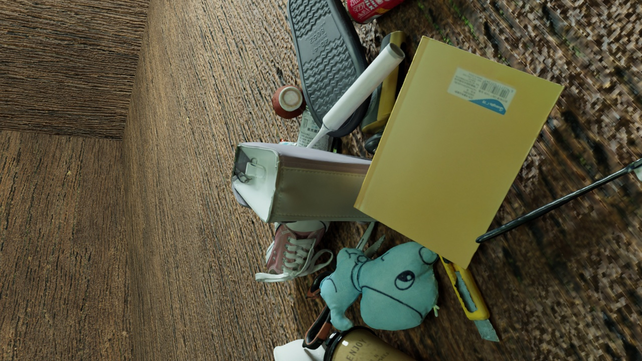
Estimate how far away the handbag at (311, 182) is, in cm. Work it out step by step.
Opposite edges: (231, 178), (365, 178)
Actual size parallel to the image plane: about 17.6 cm
Size in pixels = 365 - 231 = 134 px
Focal length: about 460 px
Distance = focal length * actual size / size in pixels = 460 * 17.6 / 134 = 60.4 cm
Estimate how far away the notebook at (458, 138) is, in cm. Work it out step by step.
Opposite edges: (494, 61), (401, 233)
Actual size parallel to the image plane: about 20.4 cm
Size in pixels = sqrt((494 - 401)^2 + (233 - 61)^2) = 196 px
Distance = focal length * actual size / size in pixels = 460 * 20.4 / 196 = 47.9 cm
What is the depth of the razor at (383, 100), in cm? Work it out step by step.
Opposite edges: (399, 31), (369, 153)
Actual size parallel to the image plane: about 16.8 cm
Size in pixels = sqrt((399 - 369)^2 + (153 - 31)^2) = 126 px
Distance = focal length * actual size / size in pixels = 460 * 16.8 / 126 = 61.3 cm
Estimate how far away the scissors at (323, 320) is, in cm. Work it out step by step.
Opposite edges: (375, 221), (302, 346)
Actual size parallel to the image plane: about 21.1 cm
Size in pixels = sqrt((375 - 302)^2 + (346 - 221)^2) = 145 px
Distance = focal length * actual size / size in pixels = 460 * 21.1 / 145 = 66.9 cm
